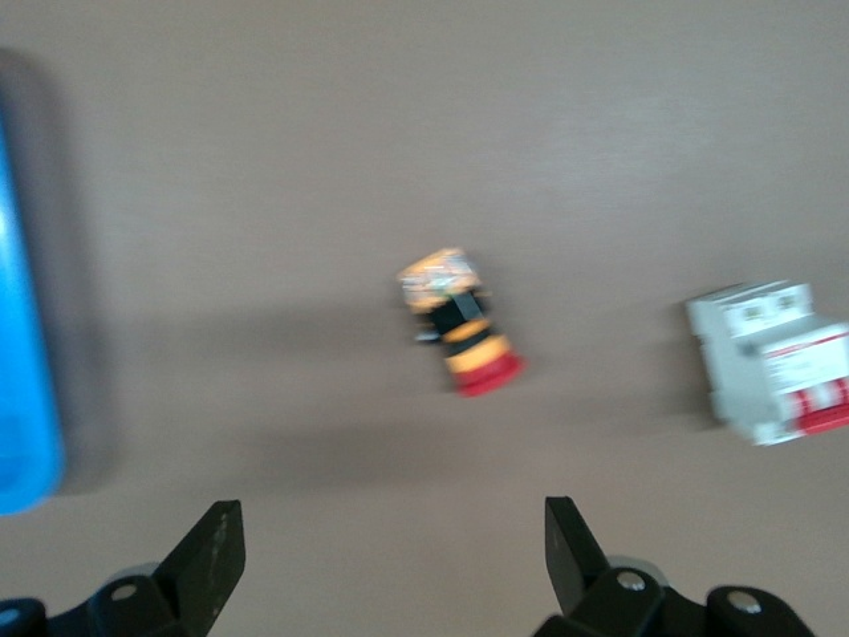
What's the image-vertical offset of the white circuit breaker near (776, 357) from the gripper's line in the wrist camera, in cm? 3.5 cm up
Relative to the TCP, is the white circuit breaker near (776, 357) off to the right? yep
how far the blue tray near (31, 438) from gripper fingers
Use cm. approximately 24.3 cm
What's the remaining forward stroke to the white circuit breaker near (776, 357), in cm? approximately 6.9 cm
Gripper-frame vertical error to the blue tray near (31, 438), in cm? 2.0 cm down
